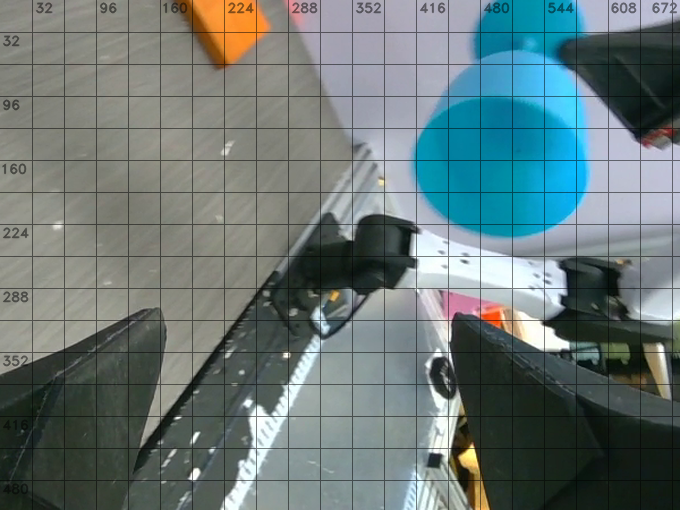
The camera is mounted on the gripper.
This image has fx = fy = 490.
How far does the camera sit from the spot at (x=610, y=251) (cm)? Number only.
87

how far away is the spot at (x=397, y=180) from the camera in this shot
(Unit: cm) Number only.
92

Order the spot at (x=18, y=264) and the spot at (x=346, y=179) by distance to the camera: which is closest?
spot at (x=18, y=264)

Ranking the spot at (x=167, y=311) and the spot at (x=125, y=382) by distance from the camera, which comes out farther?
spot at (x=167, y=311)

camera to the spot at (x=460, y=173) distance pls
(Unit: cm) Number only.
25

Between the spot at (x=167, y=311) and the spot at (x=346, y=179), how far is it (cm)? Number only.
42

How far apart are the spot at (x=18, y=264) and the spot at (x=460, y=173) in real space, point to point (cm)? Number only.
32

